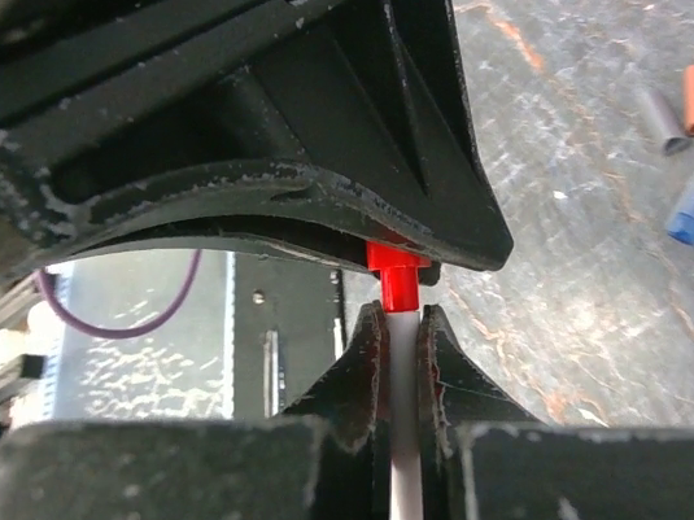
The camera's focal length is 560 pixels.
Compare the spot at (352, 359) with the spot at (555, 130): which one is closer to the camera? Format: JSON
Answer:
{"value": "spot at (352, 359)"}
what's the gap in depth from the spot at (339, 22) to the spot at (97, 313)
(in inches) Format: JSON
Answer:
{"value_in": 21.6}
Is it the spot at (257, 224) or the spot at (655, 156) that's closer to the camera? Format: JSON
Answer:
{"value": "spot at (257, 224)"}
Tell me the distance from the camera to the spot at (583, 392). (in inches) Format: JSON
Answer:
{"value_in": 9.8}
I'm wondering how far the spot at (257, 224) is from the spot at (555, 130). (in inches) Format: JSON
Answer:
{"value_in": 9.0}
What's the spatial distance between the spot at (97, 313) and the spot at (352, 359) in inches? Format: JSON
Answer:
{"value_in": 24.3}
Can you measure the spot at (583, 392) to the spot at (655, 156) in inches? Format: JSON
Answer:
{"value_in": 4.6}
